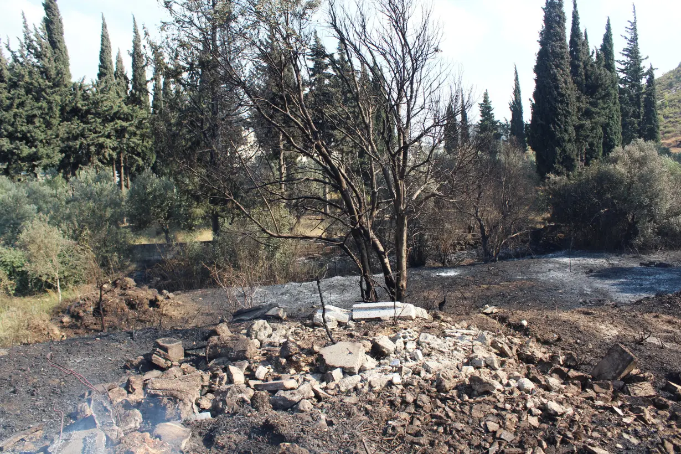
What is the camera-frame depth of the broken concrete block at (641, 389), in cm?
450.0
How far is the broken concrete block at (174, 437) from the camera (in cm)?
364.3
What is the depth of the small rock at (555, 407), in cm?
390.8
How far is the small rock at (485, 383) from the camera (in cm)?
415.2
